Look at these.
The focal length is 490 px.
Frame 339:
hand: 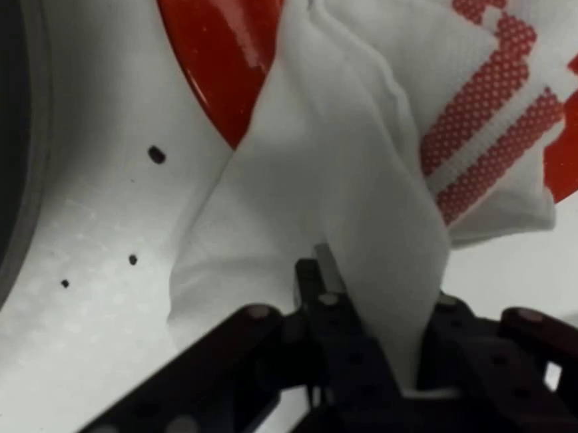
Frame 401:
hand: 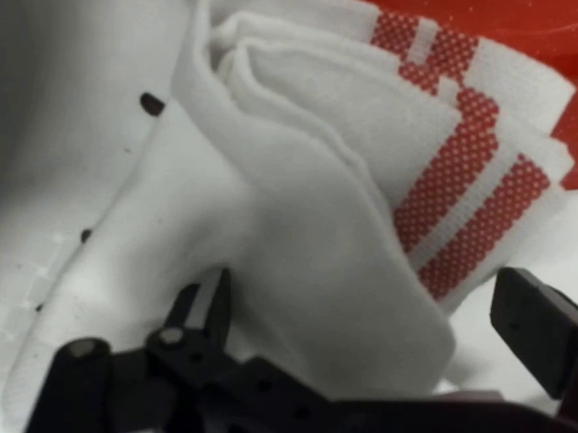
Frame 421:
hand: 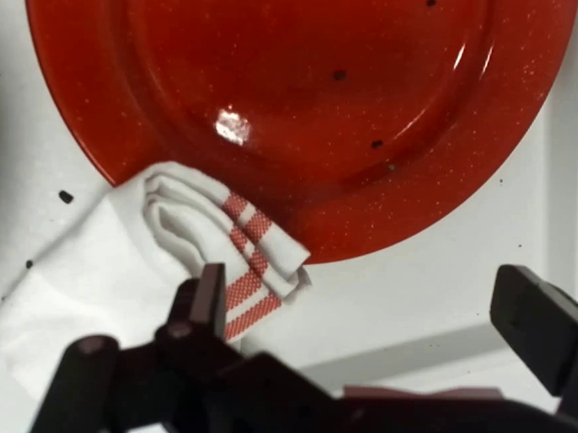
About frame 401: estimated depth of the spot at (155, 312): 140 millimetres
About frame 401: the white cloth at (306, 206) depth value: 132 millimetres
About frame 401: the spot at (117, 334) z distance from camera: 138 millimetres
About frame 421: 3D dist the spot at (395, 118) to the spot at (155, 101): 128 millimetres
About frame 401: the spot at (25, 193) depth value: 143 millimetres
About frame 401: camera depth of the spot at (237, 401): 89 millimetres
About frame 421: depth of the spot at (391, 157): 277 millimetres
